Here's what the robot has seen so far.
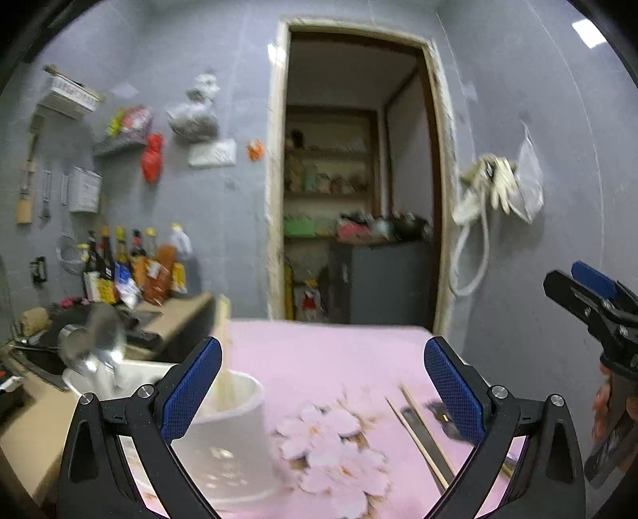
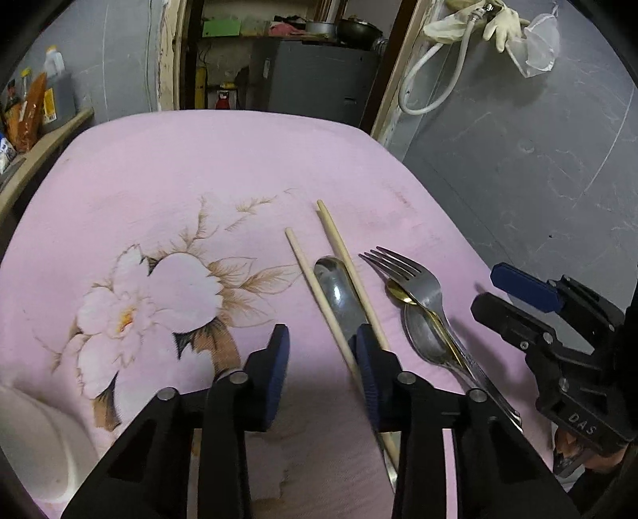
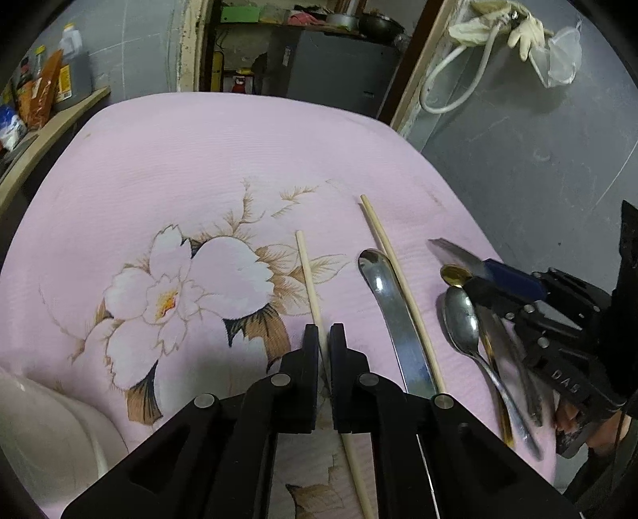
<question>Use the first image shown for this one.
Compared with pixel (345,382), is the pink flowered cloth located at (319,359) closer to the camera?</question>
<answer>No</answer>
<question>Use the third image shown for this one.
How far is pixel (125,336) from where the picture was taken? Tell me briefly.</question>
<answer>Its depth is about 0.092 m.</answer>
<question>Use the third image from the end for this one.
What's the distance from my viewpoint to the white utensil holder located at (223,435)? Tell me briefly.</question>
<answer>It's 0.119 m away.</answer>
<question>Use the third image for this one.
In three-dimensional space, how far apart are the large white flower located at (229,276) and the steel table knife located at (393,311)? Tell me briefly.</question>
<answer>Somewhere around 0.096 m.</answer>
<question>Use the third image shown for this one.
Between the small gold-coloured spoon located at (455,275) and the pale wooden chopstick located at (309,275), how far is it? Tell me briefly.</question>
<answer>~0.111 m</answer>
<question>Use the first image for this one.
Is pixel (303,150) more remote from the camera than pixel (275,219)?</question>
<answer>Yes</answer>
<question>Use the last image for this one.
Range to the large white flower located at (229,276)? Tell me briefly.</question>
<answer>Estimated at 0.126 m.</answer>
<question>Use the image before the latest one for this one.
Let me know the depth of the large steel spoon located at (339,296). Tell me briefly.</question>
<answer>Its depth is about 0.144 m.</answer>
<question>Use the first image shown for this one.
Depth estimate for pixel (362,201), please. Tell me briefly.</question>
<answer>Looks like 2.172 m.</answer>
